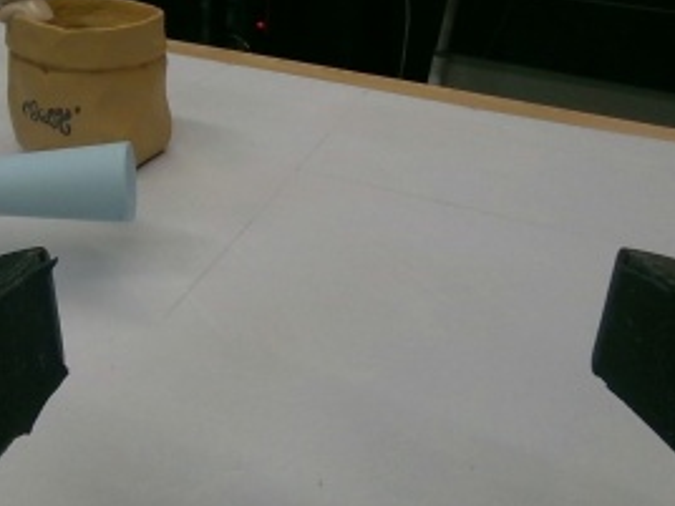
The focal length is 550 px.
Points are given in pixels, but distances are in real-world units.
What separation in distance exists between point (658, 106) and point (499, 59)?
42.2cm

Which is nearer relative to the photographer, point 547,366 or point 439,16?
point 547,366

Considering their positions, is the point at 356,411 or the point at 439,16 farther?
the point at 439,16

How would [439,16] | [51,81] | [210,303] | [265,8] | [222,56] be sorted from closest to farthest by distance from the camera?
[210,303] → [51,81] → [222,56] → [439,16] → [265,8]

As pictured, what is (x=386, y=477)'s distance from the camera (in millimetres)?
158

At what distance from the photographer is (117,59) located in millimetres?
246

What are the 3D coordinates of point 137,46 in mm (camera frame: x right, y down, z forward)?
(-95, -98, 249)

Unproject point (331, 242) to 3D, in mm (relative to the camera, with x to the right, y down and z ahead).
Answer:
(-4, -5, 251)

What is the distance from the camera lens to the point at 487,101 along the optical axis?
1.585ft

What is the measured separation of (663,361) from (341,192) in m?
0.22

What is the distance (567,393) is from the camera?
0.19 meters

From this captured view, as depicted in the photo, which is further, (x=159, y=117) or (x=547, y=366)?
(x=159, y=117)

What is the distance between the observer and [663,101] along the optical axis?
4.920ft

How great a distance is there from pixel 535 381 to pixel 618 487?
40 mm

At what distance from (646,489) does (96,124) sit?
0.852ft

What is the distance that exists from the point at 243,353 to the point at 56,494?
7.2 cm

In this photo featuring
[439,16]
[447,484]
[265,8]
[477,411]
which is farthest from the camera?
[265,8]

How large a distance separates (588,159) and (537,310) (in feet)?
0.55

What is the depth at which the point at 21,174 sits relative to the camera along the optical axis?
7.27 inches

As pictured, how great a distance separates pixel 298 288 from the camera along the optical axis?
222 millimetres

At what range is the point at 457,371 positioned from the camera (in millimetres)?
196

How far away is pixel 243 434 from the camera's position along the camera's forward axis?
6.44 inches

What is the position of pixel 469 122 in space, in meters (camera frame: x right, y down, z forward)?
(0.089, -0.090, 0.387)
